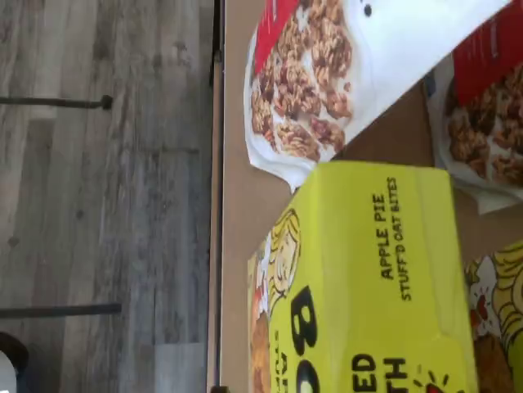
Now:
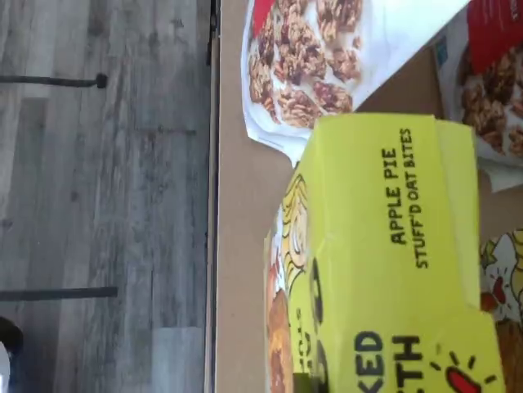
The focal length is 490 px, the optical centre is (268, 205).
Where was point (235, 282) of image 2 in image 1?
[239, 301]
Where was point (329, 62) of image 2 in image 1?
[324, 102]
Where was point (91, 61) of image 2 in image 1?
[96, 84]
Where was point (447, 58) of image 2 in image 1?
[435, 91]
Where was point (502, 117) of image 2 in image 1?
[486, 147]
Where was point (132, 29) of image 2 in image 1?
[137, 51]
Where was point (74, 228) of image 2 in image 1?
[79, 245]
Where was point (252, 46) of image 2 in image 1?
[254, 83]
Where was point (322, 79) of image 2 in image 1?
[317, 117]
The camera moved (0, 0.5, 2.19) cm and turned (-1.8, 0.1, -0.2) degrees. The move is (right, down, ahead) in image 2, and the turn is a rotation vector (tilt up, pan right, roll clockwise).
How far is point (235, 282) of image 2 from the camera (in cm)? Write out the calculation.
In image 1: (239, 301)
Lens distortion: small
Without the rotation = (239, 301) rotated by (1.8, -0.1, 0.2) degrees = (238, 285)
Parallax in x = 238 - 235 = 3 px, too small to triangulate
Depth by eye: about 27.7 cm
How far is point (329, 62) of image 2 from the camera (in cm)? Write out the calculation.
In image 1: (324, 102)
Lens distortion: small
Without the rotation = (324, 102) rotated by (1.8, -0.1, 0.2) degrees = (324, 86)
Parallax in y = 86 - 62 = 24 px
Pixels from centre = 86 - 205 = -119 px
Depth = (focal length * move down - pixels from centre * move ahead) / parallax = (490 * 0.5 - (-119) * 2.19) / 24 = (245 - (-260.61)) / 24 = 505.61 / 24 = 21.1 cm
